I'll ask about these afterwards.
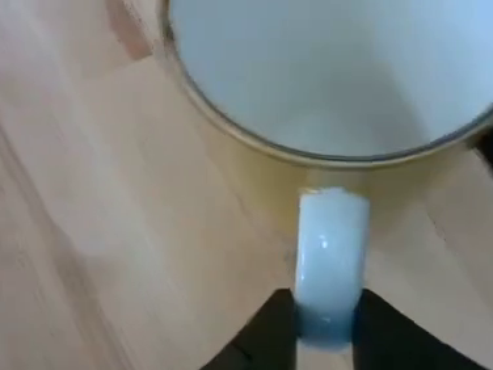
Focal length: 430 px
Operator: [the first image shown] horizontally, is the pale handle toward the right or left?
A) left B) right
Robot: B
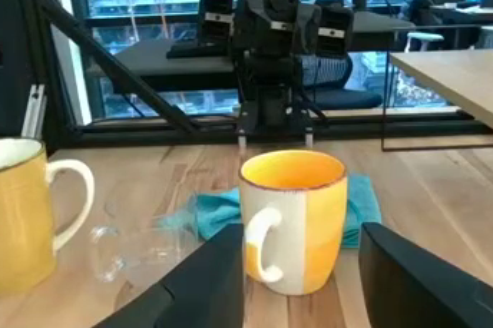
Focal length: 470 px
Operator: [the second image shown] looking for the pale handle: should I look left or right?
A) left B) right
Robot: A
